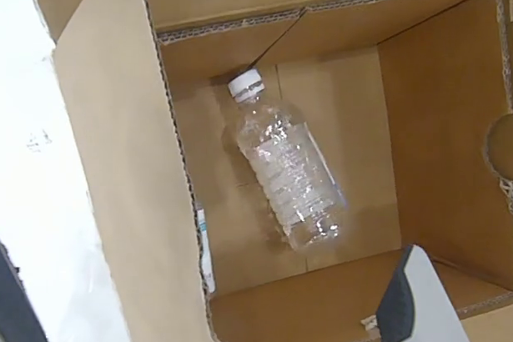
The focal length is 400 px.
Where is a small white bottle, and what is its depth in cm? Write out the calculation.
Location: (273, 135)
Edge pixels: (241, 74), (327, 241)
Apparent span = √((327 − 241)² + (241 − 74)²) = 188 px
Actual span ≈ 17.5 cm
Distance = focal length × actual span / apparent span = 400 × 17.5 / 188 = 37.2 cm
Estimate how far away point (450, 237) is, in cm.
36.6
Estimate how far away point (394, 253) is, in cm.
43.3
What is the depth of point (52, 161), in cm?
38.8
